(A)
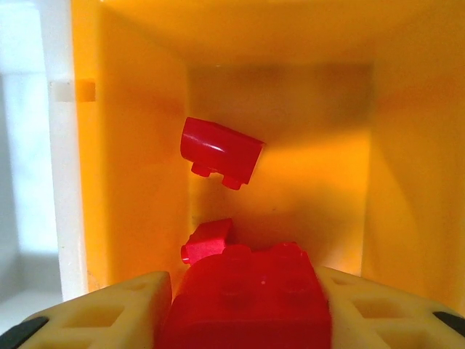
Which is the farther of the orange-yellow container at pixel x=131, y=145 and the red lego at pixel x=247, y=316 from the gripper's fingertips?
the orange-yellow container
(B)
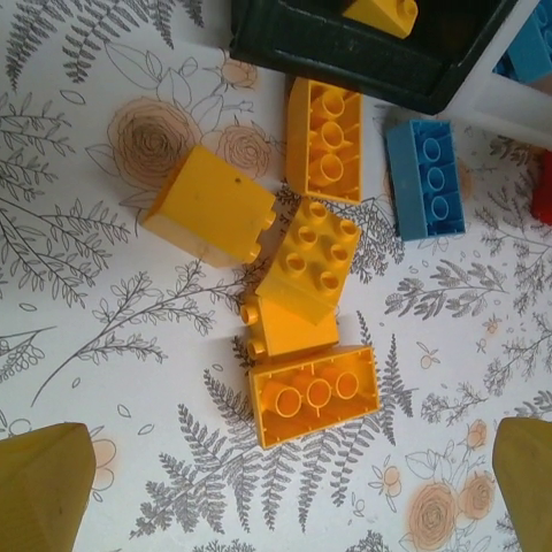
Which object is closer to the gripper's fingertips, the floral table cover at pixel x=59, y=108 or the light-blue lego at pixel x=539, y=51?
the floral table cover
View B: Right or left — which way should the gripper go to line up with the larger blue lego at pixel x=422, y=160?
right
